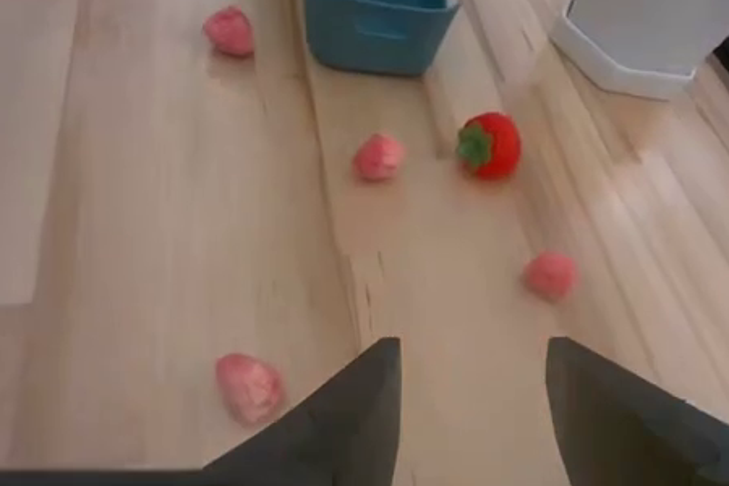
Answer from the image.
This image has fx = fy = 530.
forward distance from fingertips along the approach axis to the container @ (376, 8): 10 in
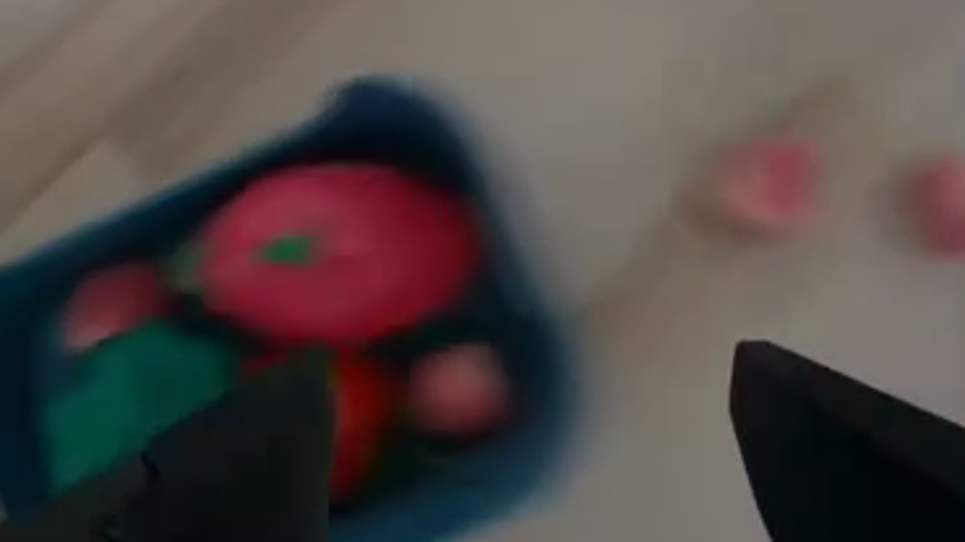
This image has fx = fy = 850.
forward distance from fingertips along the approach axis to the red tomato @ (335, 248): 3 in
